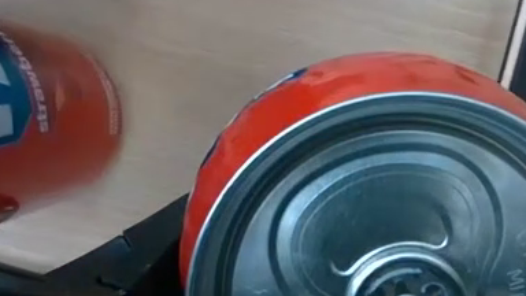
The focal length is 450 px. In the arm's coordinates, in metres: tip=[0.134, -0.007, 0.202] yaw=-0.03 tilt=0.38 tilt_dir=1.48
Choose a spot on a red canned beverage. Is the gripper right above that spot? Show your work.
Red canned beverage: at (400, 241)
Going straight down, the gripper lands at: (364, 200)
Offset right in the image ~ 0.001 m
Offset up in the image ~ -0.001 m
Image right, in the arm's axes = (cos(yaw), sin(yaw)) = (cos(-0.03), sin(-0.03)) = (1.000, -0.030)
Image up, in the arm's axes = (-sin(yaw), cos(yaw)) = (0.030, 1.000)
Move = offset right * image right + offset up * image up = 0.001 * (1.000, -0.030) + (-0.001) * (0.030, 1.000) = (0.001, -0.001) m
Goal = tip + move = (0.134, -0.007) + (0.001, -0.001) = (0.135, -0.008) m
Length of the move = sqrt(0.001**2 + (-0.001)**2) = 0.001 m
Lined up (within 0.02 m)? 0.001 < 0.02, so yes
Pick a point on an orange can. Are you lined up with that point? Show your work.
Orange can: at (2, 106)
Going straight down, the gripper lands at: (364, 200)
Offset right in the image ~ -0.084 m
Offset up in the image ~ 0.022 m
Image right, in the arm's axes = (cos(yaw), sin(yaw)) = (cos(-0.03), sin(-0.03)) = (1.000, -0.030)
Image up, in the arm's axes = (-sin(yaw), cos(yaw)) = (0.030, 1.000)
Move = offset right * image right + offset up * image up = -0.084 * (1.000, -0.030) + 0.022 * (0.030, 1.000) = (-0.083, 0.025) m
Goal = tip + move = (0.134, -0.007) + (-0.083, 0.025) = (0.051, 0.018) m
Length of the move = sqrt((-0.083)**2 + 0.025**2) = 0.087 m
Lined up (within 0.02 m)? 0.087 >= 0.02, so no
